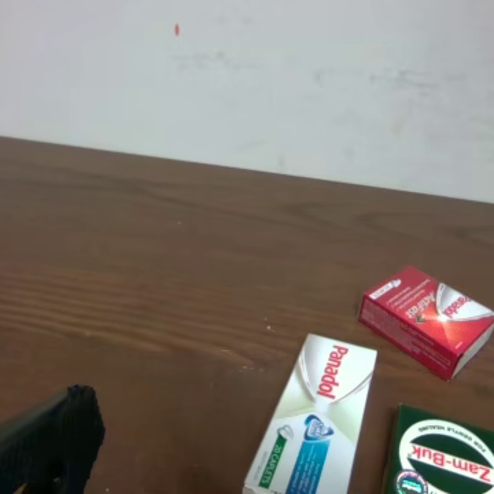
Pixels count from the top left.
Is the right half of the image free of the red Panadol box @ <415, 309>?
No
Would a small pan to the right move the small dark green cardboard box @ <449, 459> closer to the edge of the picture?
No
